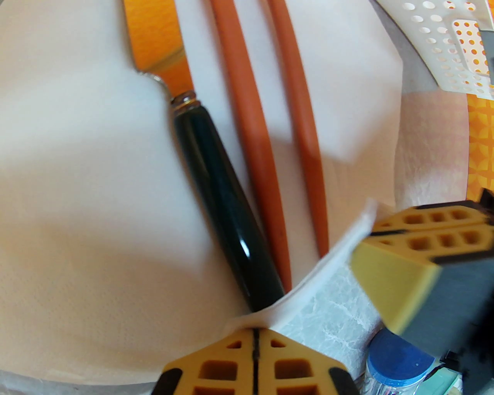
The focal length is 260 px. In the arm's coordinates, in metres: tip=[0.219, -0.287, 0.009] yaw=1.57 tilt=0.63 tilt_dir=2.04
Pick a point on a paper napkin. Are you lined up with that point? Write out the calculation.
Paper napkin: pixel (77, 173)
Where the gripper would land if lowered straight down: (235, 325)
Error right in the image: about -0.047 m
Error up in the image: about 0.061 m
Image right, in the arm's axes = (cos(yaw), sin(yaw)) = (cos(1.57), sin(1.57)) = (0.001, 1.000)
Image up, in the arm's axes = (-sin(yaw), cos(yaw)) = (-1.000, 0.001)
Move = error right * image right + error up * image up = -0.047 * (0.001, 1.000) + 0.061 * (-1.000, 0.001) = (-0.061, -0.047) m
New position = tip + move = (0.219, -0.287) + (-0.061, -0.047) = (0.158, -0.334) m
Length of the move = sqrt((-0.061)^2 + (-0.047)^2) = 0.077 m
Lined up (within 0.02 m)? 0.077 >= 0.02, so no
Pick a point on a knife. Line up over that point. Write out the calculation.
Knife: pixel (228, 208)
Where the gripper would land if lowered straight down: (235, 325)
Error right in the image: about -0.007 m
Error up in the image: about 0.049 m
Image right, in the arm's axes = (cos(yaw), sin(yaw)) = (cos(1.57), sin(1.57)) = (0.001, 1.000)
Image up, in the arm's axes = (-sin(yaw), cos(yaw)) = (-1.000, 0.001)
Move = error right * image right + error up * image up = -0.007 * (0.001, 1.000) + 0.049 * (-1.000, 0.001) = (-0.049, -0.007) m
New position = tip + move = (0.219, -0.287) + (-0.049, -0.007) = (0.170, -0.294) m
Length of the move = sqrt((-0.049)^2 + (-0.007)^2) = 0.049 m
Lined up to begin with (within 0.02 m)? 0.049 >= 0.02, so no
